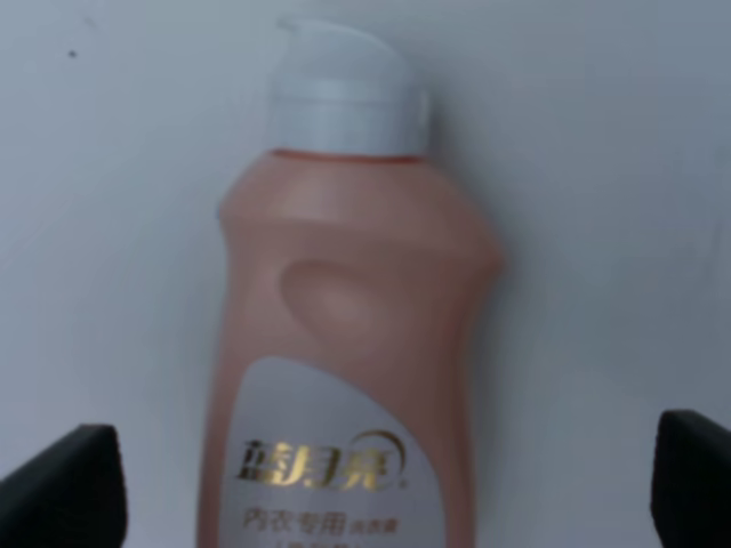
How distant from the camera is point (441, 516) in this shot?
0.13m

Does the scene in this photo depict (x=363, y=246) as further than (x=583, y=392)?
No

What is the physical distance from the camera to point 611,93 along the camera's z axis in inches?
5.37

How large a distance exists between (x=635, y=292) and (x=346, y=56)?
78 millimetres

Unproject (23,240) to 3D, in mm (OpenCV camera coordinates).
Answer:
(-71, -8, 145)

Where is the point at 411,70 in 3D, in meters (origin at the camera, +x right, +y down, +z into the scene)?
(0.009, -0.037, 0.124)

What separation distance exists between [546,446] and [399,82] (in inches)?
3.45

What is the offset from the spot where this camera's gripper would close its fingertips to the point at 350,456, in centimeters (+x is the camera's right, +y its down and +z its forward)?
(-0.7, 0.1, 0.3)

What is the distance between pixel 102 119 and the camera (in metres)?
0.14

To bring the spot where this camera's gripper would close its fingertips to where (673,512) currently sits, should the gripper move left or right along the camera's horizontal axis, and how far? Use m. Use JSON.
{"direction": "right", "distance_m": 0.045}

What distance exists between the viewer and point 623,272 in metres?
0.14

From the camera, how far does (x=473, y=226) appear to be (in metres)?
0.13

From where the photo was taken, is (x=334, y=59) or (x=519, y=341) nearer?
(x=334, y=59)

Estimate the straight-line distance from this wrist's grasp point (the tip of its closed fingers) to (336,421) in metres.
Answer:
0.01

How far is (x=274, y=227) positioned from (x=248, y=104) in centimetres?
3.2

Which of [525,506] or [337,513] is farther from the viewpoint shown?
[525,506]

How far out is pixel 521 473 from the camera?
15.8cm

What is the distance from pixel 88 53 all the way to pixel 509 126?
0.08 m

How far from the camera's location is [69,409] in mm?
155

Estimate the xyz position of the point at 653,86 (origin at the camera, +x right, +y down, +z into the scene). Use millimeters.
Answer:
(57, -38, 136)

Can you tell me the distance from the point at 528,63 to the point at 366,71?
0.118 feet

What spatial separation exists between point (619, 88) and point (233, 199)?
78 mm

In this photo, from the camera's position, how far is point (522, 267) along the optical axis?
146 millimetres

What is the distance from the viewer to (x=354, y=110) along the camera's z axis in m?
0.12

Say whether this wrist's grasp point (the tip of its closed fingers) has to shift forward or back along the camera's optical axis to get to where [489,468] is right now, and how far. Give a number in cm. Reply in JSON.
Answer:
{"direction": "forward", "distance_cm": 3.9}
